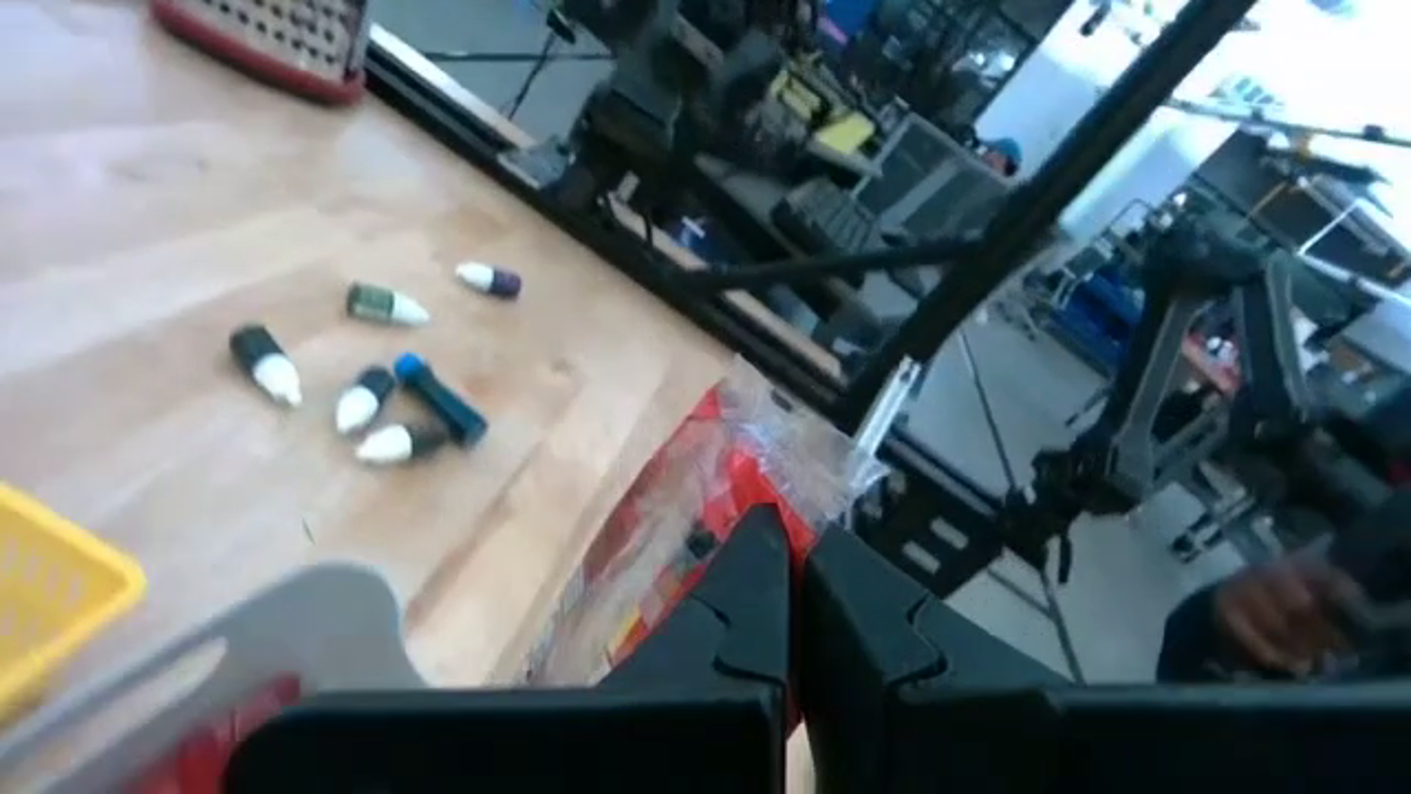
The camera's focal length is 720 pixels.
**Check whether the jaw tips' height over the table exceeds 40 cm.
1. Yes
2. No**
2. No

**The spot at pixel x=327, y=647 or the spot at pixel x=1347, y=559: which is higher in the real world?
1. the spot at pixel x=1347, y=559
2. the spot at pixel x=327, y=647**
1. the spot at pixel x=1347, y=559

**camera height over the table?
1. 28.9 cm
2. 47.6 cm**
1. 28.9 cm

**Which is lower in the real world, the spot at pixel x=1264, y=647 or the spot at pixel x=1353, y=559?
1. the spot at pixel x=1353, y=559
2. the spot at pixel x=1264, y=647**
2. the spot at pixel x=1264, y=647

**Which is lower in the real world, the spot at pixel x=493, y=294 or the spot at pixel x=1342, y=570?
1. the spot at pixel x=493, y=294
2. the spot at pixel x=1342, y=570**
1. the spot at pixel x=493, y=294

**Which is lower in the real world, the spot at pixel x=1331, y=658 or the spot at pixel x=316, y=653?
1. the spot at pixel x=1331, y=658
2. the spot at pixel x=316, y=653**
2. the spot at pixel x=316, y=653

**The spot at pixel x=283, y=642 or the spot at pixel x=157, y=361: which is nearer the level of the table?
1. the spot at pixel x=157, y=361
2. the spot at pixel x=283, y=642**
1. the spot at pixel x=157, y=361

